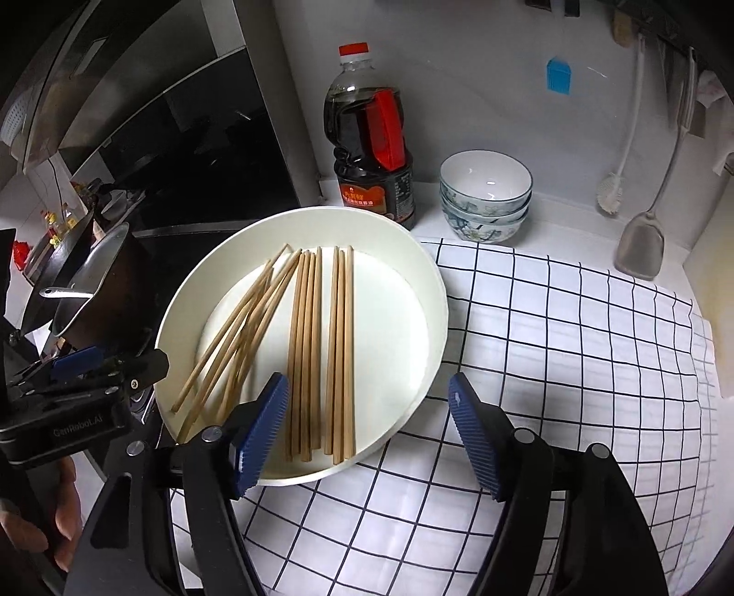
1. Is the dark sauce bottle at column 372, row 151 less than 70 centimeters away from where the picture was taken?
Yes
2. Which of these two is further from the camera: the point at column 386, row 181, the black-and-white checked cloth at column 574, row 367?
The point at column 386, row 181
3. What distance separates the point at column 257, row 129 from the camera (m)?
0.295 meters
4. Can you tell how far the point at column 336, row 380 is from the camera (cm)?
24.5 centimeters
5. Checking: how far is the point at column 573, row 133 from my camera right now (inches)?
9.6 inches
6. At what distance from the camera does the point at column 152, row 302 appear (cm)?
29.1 centimeters
